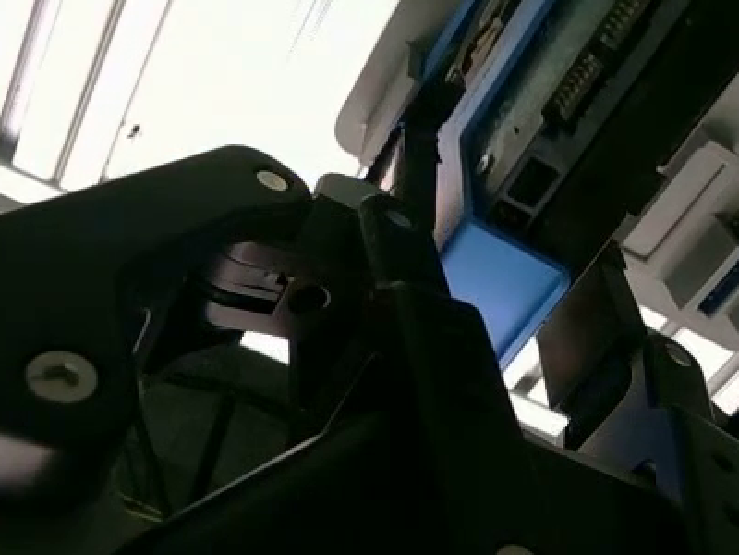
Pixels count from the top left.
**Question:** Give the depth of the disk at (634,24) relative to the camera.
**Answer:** 106mm

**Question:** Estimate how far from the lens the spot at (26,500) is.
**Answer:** 64mm

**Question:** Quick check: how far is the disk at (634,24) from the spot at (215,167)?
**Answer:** 66mm

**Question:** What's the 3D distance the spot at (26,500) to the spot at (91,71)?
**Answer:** 244mm

